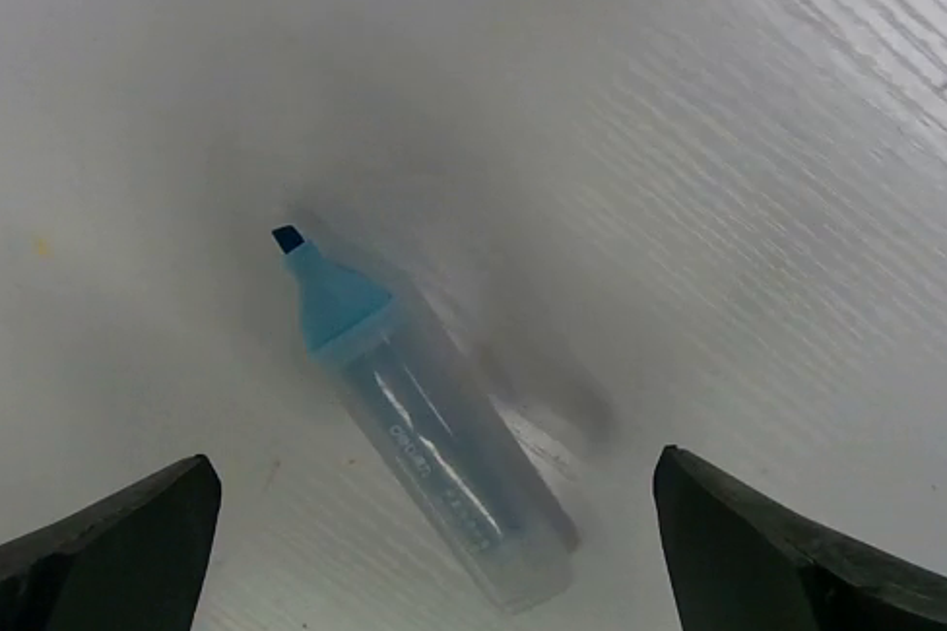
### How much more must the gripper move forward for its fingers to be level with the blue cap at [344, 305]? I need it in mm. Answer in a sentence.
For the fingertips to be even with the blue cap at [344, 305], the arm must advance 33mm.

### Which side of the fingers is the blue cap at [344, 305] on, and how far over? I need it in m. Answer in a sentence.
The lateral offset of the blue cap at [344, 305] from the gripper fingertips is 0.019m to the left.

